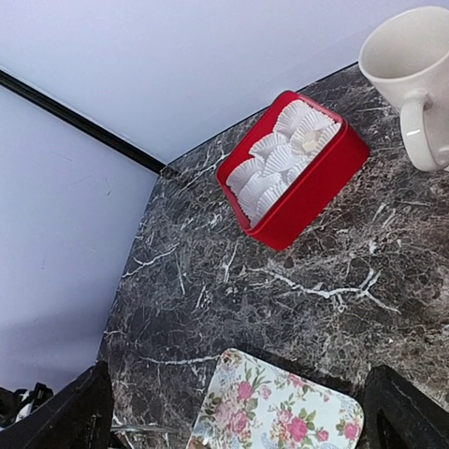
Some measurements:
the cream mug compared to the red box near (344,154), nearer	The cream mug.
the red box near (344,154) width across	19.2 cm.
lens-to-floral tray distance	32.3 cm.
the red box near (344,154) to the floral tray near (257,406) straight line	30.4 cm.
